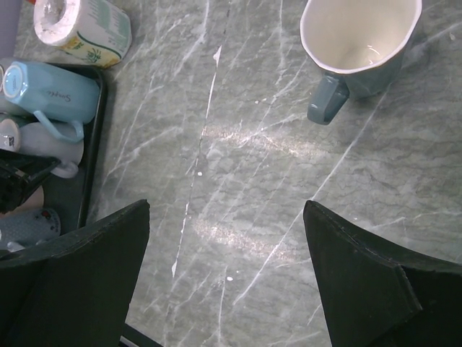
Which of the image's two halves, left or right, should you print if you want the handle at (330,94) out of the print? left
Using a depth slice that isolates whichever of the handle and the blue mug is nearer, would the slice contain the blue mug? no
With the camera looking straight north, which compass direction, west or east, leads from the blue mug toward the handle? east
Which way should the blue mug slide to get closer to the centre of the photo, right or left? right
